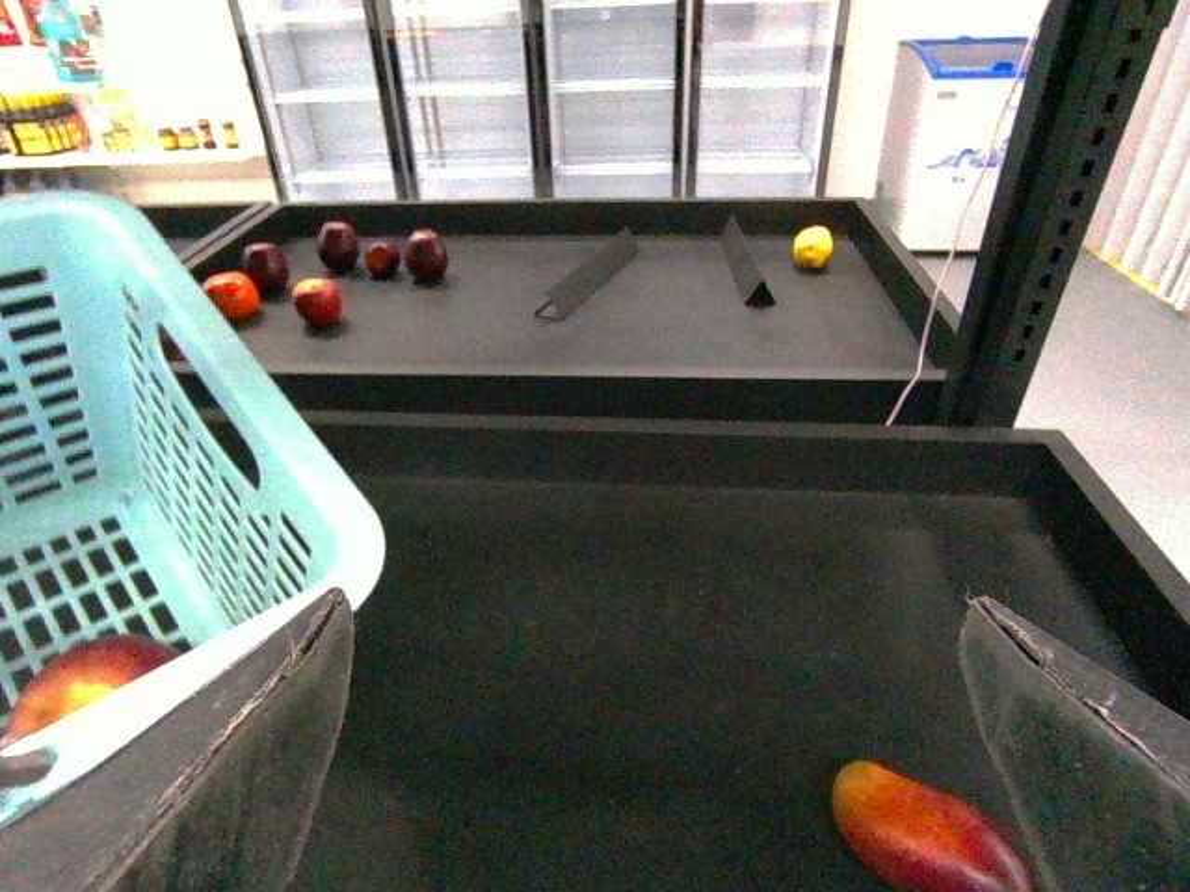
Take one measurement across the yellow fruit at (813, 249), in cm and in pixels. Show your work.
Actual span ≈ 8.1 cm
Opposite edges: (813, 225), (813, 272)
Span in pixels = 272 - 225 = 47 px
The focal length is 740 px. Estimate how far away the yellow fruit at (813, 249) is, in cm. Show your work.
Depth = focal length × actual span / span in pixels = 740 × 8.1 / 47 = 127.5 cm
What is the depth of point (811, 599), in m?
0.661
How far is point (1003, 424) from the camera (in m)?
0.809
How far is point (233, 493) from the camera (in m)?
0.369
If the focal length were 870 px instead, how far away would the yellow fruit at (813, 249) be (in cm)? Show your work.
Depth = focal length × actual span / span in pixels = 870 × 8.1 / 47 = 149.9 cm
